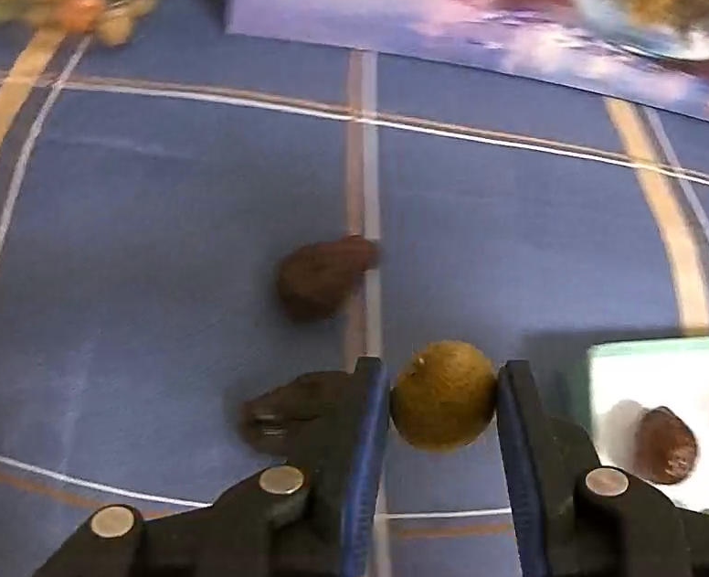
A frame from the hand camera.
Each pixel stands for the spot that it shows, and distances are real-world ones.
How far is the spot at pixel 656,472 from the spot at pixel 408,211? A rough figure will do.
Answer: 0.19 m.
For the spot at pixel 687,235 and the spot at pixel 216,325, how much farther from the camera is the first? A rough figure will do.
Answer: 0.07 m.
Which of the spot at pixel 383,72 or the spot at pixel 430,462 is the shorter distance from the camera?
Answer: The spot at pixel 430,462.
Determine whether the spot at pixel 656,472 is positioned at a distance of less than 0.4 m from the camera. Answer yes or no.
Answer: Yes.
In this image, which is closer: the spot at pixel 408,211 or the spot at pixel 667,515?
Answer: The spot at pixel 667,515.
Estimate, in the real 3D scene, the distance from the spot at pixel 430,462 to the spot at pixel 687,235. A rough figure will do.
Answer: 0.24 m.
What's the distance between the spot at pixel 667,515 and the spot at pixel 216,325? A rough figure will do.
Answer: 0.22 m.
